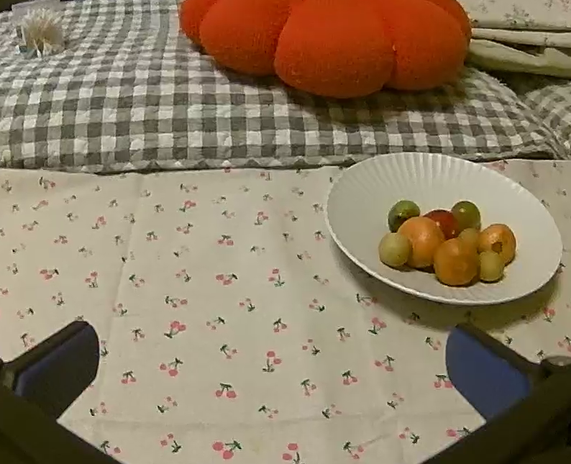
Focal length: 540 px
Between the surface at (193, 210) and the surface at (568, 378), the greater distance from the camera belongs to the surface at (193, 210).
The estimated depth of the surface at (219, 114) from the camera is 557 mm.
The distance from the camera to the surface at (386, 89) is 614 mm.
